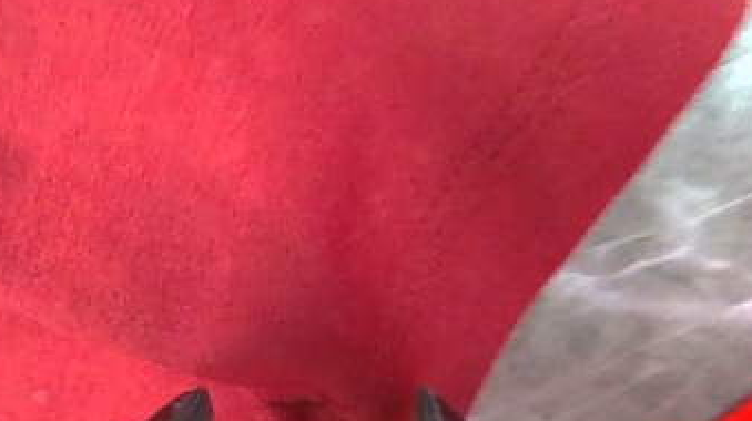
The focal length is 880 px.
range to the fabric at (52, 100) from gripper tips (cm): 6.5
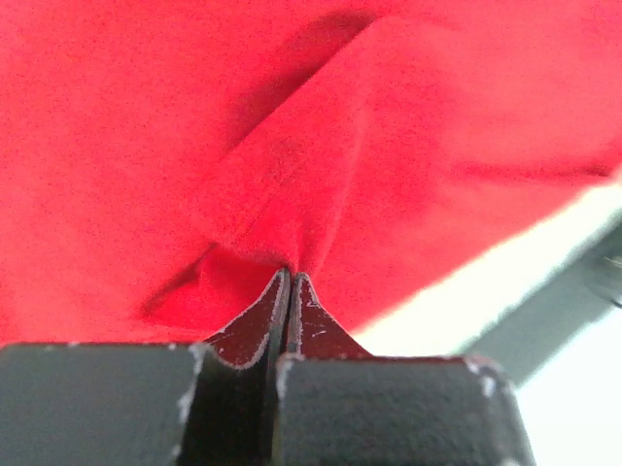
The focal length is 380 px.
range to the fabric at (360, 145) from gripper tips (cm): 10.5
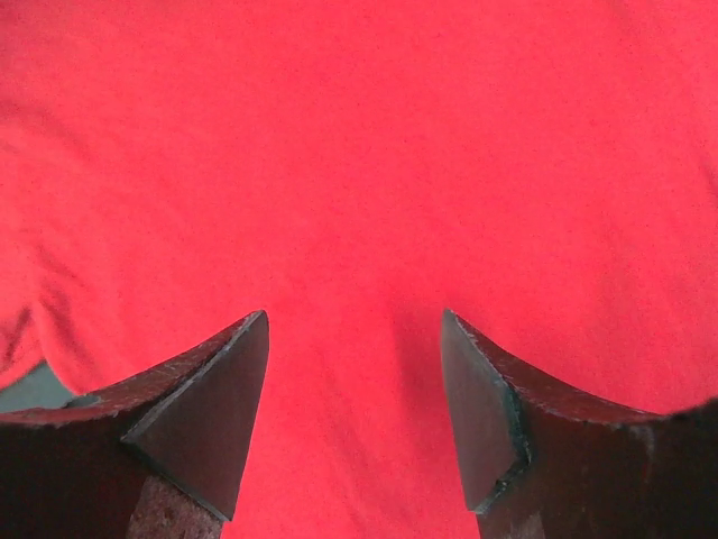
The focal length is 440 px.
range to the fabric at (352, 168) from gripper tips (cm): 10.4
